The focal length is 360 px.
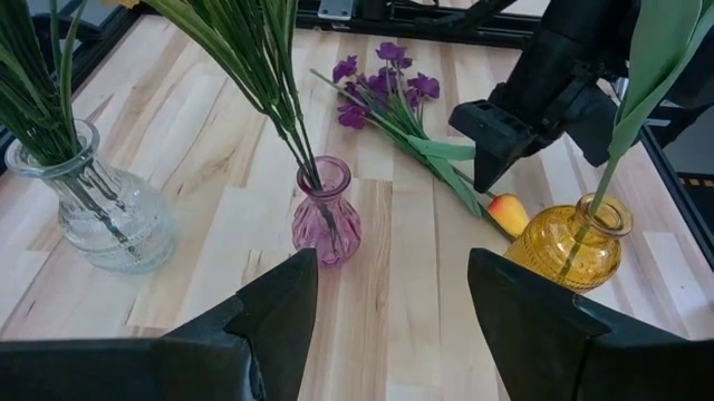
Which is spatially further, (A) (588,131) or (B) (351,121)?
(B) (351,121)

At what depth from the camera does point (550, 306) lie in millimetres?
68

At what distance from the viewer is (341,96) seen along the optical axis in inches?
18.89

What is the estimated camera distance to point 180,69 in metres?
0.49

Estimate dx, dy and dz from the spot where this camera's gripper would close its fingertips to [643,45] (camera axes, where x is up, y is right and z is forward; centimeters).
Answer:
(9.8, 13.0, 6.7)

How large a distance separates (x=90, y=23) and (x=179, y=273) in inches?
15.86

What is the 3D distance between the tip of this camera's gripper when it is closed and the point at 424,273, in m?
0.24

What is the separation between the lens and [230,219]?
357 millimetres

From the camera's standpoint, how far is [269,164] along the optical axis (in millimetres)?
402

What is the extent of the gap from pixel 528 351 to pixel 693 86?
24.0 cm

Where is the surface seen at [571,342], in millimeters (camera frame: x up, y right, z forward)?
(-24, 36, 62)

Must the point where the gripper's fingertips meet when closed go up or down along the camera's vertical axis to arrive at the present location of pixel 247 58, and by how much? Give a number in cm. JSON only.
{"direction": "up", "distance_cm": 9.0}

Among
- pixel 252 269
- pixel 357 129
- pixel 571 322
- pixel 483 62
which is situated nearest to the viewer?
pixel 571 322

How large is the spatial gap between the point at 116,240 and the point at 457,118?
276mm

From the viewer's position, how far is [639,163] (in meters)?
0.44

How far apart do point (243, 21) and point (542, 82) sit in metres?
0.23

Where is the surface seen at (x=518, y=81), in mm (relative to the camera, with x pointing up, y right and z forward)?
(100, 129, 295)

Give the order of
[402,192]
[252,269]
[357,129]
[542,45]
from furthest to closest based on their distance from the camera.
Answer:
1. [357,129]
2. [402,192]
3. [252,269]
4. [542,45]

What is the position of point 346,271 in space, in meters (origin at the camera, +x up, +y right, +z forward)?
(-0.062, -0.013, 0.334)

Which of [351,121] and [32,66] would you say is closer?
[32,66]

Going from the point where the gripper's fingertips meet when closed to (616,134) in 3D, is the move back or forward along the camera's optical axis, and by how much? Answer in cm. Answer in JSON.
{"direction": "forward", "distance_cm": 9.5}

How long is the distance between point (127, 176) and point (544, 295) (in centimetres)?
30.4

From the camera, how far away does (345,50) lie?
54.1 cm

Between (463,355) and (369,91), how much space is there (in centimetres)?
32.4

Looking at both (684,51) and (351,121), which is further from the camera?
(351,121)

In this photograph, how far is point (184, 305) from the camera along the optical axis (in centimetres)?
30.5

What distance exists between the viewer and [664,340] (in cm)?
5.7
